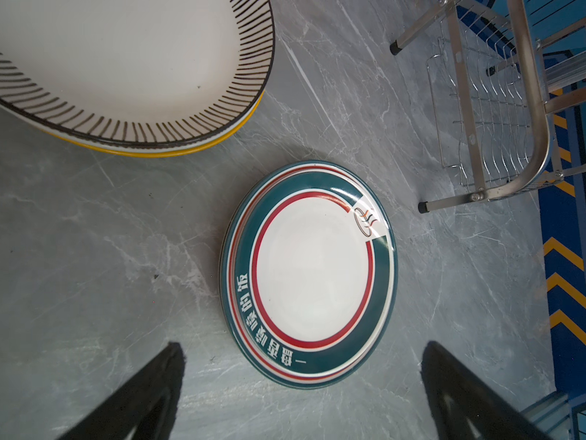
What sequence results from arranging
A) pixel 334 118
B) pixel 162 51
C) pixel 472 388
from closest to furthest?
1. pixel 472 388
2. pixel 162 51
3. pixel 334 118

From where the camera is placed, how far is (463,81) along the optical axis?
289 millimetres

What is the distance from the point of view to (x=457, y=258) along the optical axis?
15.42 inches

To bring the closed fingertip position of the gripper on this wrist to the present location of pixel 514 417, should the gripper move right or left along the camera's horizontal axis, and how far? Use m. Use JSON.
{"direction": "right", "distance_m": 0.051}

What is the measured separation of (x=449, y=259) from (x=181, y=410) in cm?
39.1

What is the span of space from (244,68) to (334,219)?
155mm

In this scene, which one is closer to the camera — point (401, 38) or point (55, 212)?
point (55, 212)

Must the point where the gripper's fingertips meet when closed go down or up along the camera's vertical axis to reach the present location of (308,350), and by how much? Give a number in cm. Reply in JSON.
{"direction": "down", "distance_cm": 6.3}

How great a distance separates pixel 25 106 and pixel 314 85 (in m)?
0.244

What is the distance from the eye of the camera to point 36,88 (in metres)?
0.148

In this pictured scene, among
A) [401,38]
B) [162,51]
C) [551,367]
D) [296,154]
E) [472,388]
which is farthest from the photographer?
[551,367]

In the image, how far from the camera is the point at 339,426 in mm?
263

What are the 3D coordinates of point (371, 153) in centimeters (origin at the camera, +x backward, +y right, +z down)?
(-32.1, 10.5, -8.3)

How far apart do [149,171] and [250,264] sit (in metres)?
0.107

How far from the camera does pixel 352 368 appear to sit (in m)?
0.239

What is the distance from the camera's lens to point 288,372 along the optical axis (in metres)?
0.208

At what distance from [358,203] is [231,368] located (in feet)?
0.630

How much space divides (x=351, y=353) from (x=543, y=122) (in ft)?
0.920

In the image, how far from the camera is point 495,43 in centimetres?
53.8

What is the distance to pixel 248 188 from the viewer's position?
240 millimetres

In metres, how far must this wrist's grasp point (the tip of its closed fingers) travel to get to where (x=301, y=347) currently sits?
0.142

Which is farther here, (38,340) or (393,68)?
(393,68)

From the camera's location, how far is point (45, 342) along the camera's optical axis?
0.169 meters

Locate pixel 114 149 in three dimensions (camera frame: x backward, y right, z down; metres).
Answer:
(-0.156, -0.108, -0.041)

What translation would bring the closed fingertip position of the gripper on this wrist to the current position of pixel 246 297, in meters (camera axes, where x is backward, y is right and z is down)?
(-0.106, -0.043, 0.010)

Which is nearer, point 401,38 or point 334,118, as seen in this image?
point 334,118

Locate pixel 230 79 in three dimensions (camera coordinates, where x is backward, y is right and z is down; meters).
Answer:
(-0.204, -0.051, -0.108)
